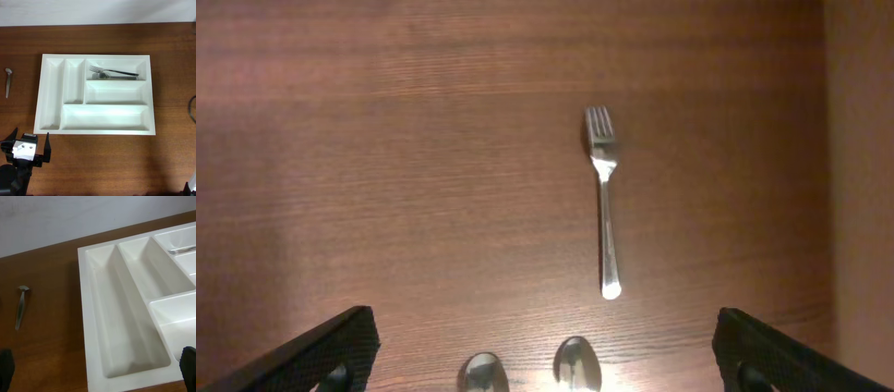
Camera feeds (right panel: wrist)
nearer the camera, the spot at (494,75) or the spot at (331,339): The spot at (331,339).
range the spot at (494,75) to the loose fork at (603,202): 15.6 centimeters.
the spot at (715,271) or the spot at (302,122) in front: The spot at (302,122).
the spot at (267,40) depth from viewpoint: 28.1 centimeters.
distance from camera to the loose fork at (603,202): 34.5 centimeters.
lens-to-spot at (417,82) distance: 30.6 centimeters.
